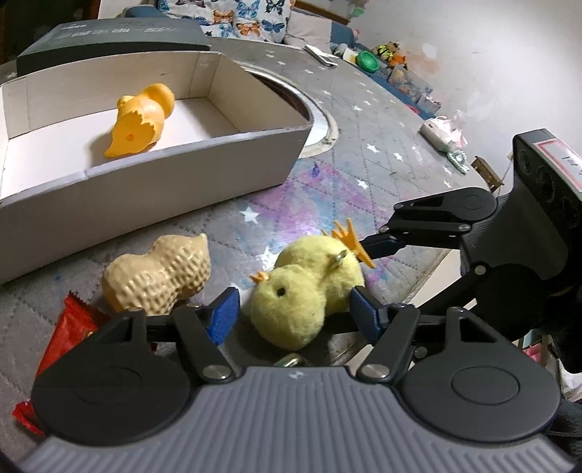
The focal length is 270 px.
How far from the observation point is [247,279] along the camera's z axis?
0.184m

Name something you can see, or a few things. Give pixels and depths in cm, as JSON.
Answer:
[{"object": "yellow plush chick", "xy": [305, 290], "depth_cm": 14.5}, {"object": "star-print table cover", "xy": [363, 120], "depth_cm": 48.1}, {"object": "open white box", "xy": [182, 174], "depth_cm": 16.3}, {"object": "peanut-shaped toy", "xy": [160, 272], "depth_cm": 13.0}, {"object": "red snack wrapper", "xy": [69, 323], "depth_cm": 10.8}, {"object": "orange duck toy", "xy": [142, 120], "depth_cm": 18.3}]

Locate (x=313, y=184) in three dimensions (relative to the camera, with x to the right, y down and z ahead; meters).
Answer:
(0.020, -0.048, 0.284)

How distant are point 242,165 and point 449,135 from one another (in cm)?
58.9

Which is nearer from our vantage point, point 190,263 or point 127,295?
point 127,295

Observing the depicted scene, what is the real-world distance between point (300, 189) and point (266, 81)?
0.285 metres

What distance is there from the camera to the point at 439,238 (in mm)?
168

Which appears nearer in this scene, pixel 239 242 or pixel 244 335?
pixel 244 335

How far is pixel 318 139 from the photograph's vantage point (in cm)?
35.9

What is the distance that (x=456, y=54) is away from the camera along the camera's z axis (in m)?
1.984

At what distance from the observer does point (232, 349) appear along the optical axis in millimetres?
151

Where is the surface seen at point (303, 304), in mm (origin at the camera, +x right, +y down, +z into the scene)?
(5, 40, 141)

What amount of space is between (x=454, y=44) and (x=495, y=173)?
1.419m

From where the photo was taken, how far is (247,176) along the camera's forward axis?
0.214m

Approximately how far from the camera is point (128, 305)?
112 mm

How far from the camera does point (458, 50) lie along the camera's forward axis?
1.946 metres

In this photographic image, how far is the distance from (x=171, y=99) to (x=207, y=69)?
9.2 centimetres

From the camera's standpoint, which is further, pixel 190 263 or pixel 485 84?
pixel 485 84
